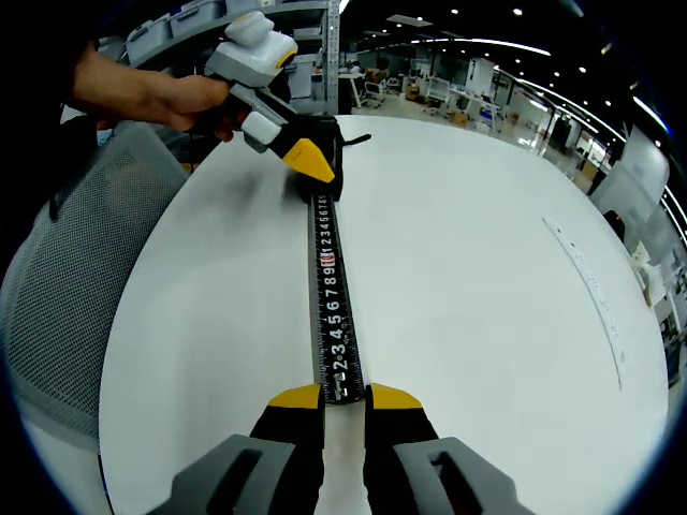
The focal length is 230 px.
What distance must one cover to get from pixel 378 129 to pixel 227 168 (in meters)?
0.32

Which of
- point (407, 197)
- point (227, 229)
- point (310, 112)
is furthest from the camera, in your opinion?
point (310, 112)

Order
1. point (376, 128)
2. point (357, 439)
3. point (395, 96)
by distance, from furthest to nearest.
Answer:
1. point (395, 96)
2. point (376, 128)
3. point (357, 439)

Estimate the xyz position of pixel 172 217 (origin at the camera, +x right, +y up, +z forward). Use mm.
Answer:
(-230, 75, 228)

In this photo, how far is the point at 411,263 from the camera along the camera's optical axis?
0.622 ft

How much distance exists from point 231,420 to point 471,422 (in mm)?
156

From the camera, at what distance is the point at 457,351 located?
0.14m

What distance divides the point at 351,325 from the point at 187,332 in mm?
127

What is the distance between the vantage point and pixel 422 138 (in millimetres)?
397

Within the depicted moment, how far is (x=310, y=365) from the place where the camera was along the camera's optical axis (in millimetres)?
136

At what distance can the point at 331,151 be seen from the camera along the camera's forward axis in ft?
0.66

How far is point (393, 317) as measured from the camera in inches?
6.25

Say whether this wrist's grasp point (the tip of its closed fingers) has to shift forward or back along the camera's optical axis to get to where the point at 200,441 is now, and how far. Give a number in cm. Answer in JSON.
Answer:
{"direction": "back", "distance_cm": 3.1}

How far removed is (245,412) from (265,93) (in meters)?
0.32

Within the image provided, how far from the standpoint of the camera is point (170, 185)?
0.27 meters

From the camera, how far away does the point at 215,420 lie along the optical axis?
10.6cm

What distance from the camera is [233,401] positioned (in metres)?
0.12

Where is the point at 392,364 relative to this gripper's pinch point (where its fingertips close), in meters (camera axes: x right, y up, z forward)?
(0.025, 0.003, 0.012)

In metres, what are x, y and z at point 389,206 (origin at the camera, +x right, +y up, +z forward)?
(0.046, 0.073, 0.236)

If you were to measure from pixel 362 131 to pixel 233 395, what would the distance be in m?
0.47

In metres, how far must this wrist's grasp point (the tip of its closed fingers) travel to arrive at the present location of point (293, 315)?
0.06

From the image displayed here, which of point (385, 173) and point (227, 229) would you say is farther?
point (385, 173)

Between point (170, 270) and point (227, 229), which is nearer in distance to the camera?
point (170, 270)

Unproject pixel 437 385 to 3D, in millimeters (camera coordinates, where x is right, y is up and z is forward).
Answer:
(60, -74, 129)

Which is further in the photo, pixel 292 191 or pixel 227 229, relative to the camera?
pixel 292 191

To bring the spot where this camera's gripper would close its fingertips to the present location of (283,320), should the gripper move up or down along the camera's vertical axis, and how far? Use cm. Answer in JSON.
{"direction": "up", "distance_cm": 2.9}

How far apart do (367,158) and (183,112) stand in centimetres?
26.3
